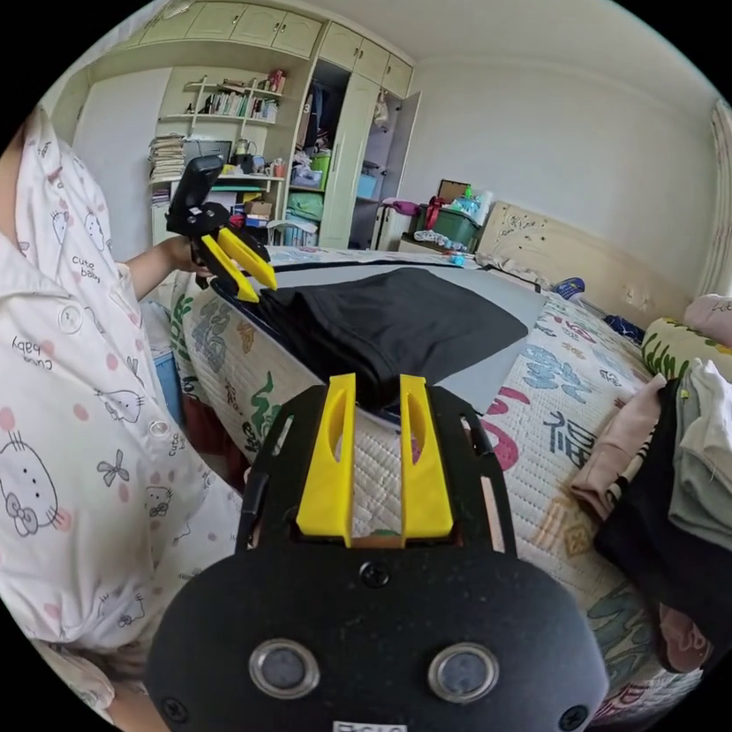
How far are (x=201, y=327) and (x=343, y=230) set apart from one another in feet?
8.868

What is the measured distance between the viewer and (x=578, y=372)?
37.2 centimetres

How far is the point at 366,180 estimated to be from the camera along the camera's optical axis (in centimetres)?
256.3

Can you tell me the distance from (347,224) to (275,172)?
1033 mm

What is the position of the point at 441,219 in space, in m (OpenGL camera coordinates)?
(0.669, 1.358, -2.030)

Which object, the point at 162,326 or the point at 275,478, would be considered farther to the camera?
the point at 162,326

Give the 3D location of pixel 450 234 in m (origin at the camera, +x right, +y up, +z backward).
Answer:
(0.749, 1.202, -2.024)

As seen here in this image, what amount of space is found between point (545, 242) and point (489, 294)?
1718 mm

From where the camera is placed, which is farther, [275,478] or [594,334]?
[594,334]

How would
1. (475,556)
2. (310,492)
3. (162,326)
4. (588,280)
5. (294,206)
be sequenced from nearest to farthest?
(475,556)
(310,492)
(162,326)
(588,280)
(294,206)

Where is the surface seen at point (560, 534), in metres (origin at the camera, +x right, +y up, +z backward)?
(0.154, -0.132, -0.132)

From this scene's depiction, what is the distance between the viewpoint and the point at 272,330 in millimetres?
295

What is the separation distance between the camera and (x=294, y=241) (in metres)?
2.454

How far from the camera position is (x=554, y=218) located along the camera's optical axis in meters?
1.591

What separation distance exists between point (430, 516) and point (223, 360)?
0.446 m

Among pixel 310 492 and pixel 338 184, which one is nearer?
pixel 310 492

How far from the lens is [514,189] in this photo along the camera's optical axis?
1.748 metres

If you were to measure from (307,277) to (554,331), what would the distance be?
0.627 metres

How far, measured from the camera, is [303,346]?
265 millimetres

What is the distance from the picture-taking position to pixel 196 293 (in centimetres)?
49.5

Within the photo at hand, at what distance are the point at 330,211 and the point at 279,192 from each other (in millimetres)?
620

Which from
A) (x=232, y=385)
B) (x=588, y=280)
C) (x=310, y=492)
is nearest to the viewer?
(x=310, y=492)

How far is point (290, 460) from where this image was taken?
0.076m
